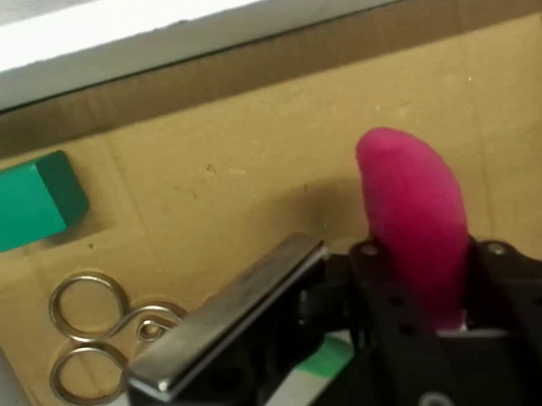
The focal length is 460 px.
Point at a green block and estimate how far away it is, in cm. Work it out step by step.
Position in the image: (26, 202)
Edge pixels: (12, 166), (41, 238)
Size in the image = √((41 - 12)² + (238 - 166)²) = 78 px
True size ≈ 3.2 cm
Distance from the camera = focal length · true size / size in the image = 460 · 3.2 / 78 = 18.9 cm
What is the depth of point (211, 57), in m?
0.21
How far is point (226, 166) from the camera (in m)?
0.22
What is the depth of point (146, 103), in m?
0.21
